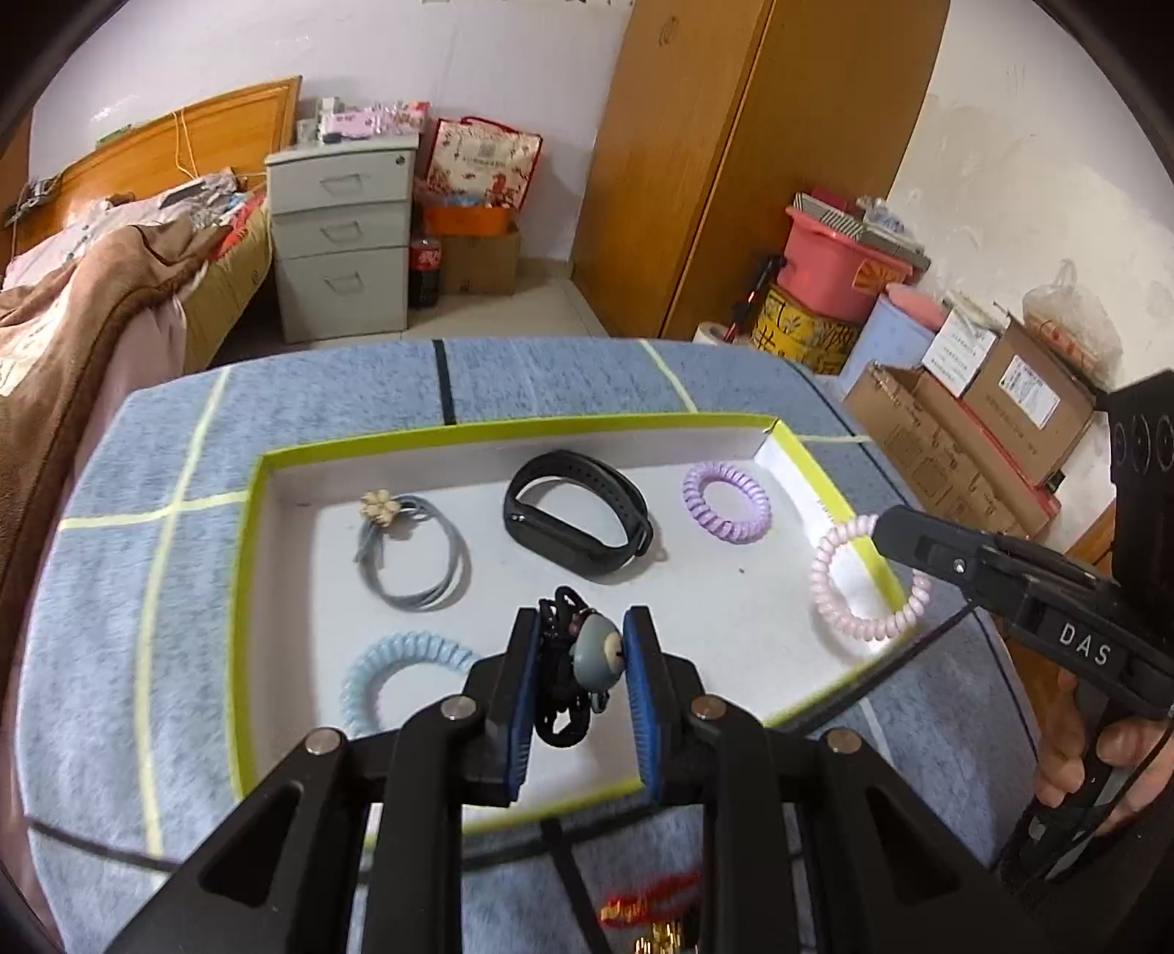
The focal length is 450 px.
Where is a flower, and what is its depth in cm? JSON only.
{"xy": [415, 558], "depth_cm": 17.8}
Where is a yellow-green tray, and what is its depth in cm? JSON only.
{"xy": [514, 430], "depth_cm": 20.0}
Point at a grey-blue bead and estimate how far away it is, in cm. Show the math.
Position in the image: (596, 650)
Endpoints: (582, 688), (614, 624)
Size in pixels = sqrt((614 - 582)^2 + (688 - 624)^2) = 72 px
Physical size: about 1.9 cm
Depth = focal length * physical size / size in pixels = 450 * 1.9 / 72 = 11.9 cm
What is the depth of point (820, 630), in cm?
19.5
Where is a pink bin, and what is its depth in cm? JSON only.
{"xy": [837, 265], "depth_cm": 76.0}
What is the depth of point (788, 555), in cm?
22.3
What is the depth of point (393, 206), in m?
0.889
